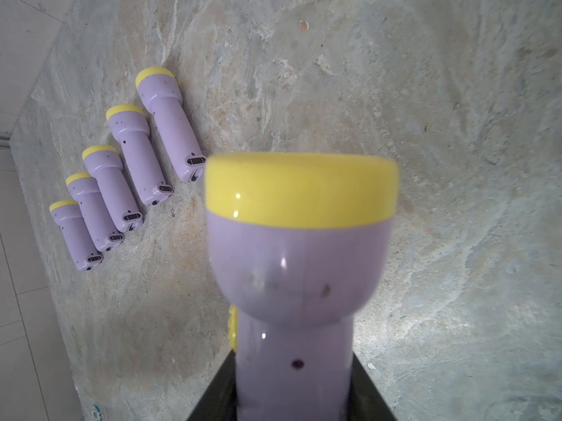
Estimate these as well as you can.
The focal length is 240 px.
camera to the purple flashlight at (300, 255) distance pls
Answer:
5.3 cm
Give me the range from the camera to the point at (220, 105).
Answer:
29.0 cm
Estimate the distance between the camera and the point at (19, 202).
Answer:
67.8 cm
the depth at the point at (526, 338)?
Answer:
16.1 cm
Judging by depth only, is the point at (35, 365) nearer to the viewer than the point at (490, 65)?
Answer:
no
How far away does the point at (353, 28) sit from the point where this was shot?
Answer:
20.9 cm
